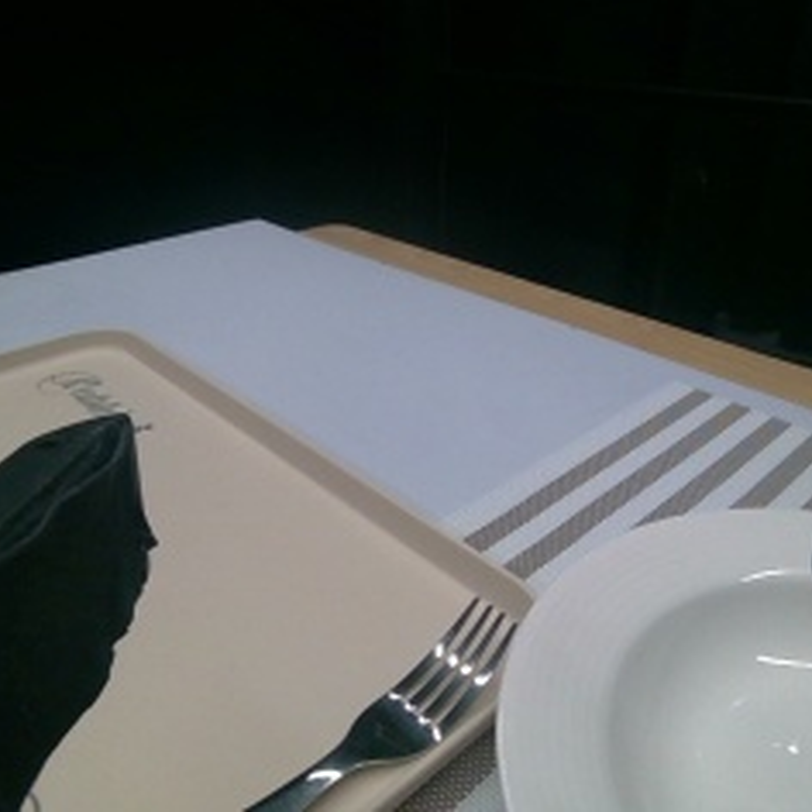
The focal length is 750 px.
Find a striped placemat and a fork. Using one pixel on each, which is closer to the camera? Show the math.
Striped placemat: pixel (693, 452), depth: about 37.9 cm
Fork: pixel (404, 724), depth: about 23.1 cm
Compare the depths: 23.1 < 37.9
Closer: fork
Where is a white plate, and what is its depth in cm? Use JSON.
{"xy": [703, 700], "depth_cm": 23.1}
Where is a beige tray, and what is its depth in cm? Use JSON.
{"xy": [307, 590], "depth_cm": 28.6}
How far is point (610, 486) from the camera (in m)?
0.352
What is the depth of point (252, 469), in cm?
35.9
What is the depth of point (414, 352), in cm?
48.7
